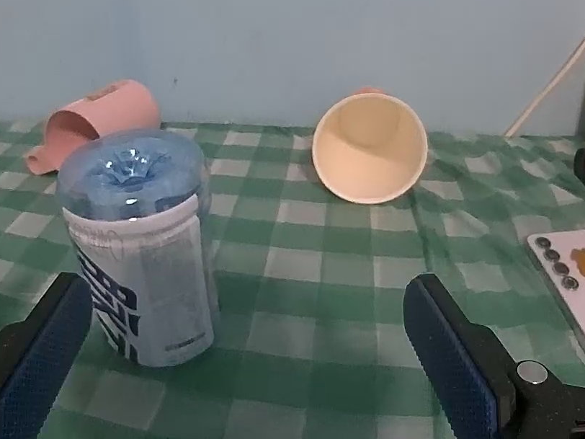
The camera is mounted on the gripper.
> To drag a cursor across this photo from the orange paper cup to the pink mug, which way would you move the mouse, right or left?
left
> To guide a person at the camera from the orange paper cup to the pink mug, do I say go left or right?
left
